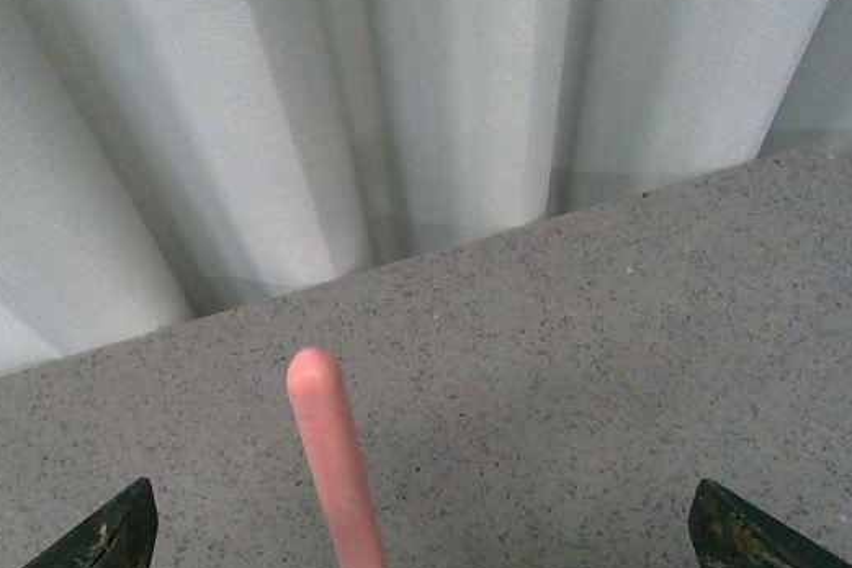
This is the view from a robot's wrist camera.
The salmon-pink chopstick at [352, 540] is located 1.1 centimetres from the end effector's fingertips.
